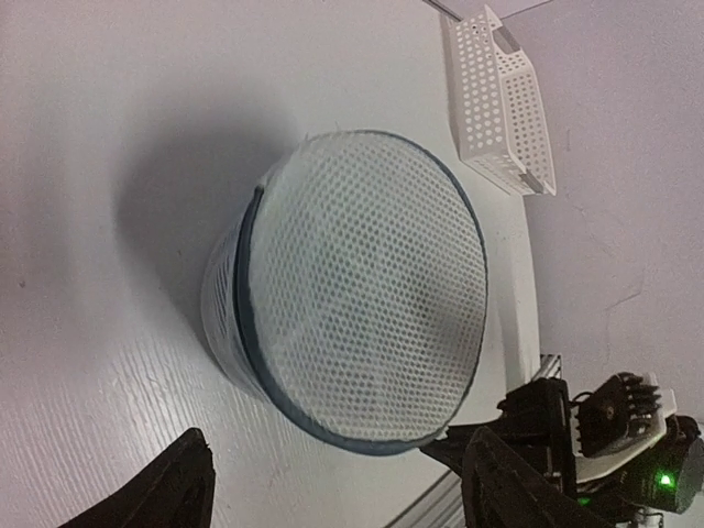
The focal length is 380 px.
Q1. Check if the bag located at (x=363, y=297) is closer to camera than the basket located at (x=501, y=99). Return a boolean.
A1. True

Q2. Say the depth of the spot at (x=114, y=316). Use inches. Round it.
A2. 8 in

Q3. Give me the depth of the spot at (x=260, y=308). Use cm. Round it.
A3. 13 cm

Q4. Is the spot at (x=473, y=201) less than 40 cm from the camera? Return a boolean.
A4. False

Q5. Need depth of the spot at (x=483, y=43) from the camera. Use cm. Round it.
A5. 50 cm

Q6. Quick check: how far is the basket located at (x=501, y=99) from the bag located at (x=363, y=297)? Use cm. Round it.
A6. 44 cm

